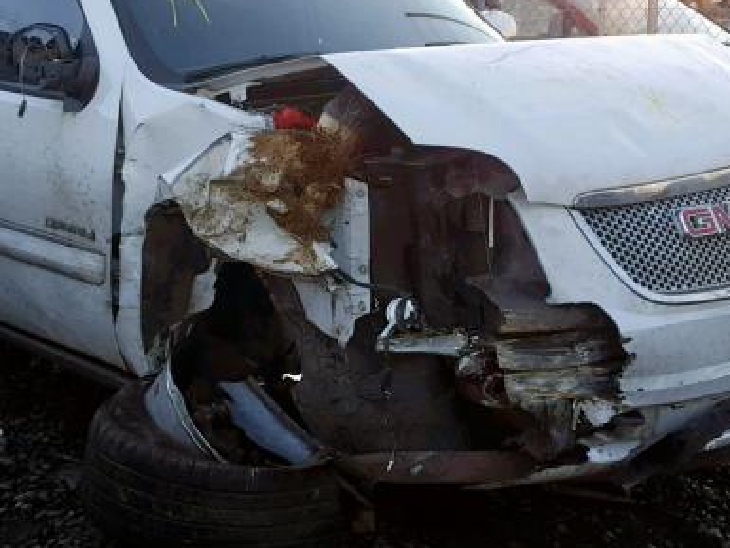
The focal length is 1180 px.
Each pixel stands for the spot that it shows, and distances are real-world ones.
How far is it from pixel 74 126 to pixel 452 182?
1.30m

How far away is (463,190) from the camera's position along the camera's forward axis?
2918mm

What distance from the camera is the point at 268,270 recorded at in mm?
2946

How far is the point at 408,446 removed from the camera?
3015mm

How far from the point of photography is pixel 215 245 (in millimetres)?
3007

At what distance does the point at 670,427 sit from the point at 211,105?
1471 millimetres

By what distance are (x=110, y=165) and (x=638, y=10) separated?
599 centimetres

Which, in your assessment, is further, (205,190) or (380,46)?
(380,46)

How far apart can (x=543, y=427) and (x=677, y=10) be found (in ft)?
21.4

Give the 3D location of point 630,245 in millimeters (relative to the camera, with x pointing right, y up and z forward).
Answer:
(636, 69, 2861)

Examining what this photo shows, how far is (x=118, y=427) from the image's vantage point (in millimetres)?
3257

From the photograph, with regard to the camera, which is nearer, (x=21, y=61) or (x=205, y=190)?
(x=205, y=190)

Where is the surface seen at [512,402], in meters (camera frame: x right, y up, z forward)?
(0.35, -0.31, 2.82)

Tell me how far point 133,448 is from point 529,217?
1.24m

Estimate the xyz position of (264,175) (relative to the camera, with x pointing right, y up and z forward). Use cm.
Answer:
(-25, 25, 296)

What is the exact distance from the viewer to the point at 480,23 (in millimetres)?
4647

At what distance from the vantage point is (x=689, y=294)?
9.37 feet

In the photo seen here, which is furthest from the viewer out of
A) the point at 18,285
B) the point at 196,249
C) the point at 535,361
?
the point at 18,285

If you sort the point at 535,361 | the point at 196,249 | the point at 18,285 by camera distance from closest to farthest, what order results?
the point at 535,361
the point at 196,249
the point at 18,285

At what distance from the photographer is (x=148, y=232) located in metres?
3.31

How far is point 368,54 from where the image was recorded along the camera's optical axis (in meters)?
3.15

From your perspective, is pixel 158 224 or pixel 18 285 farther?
pixel 18 285

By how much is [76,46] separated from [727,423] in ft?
7.26
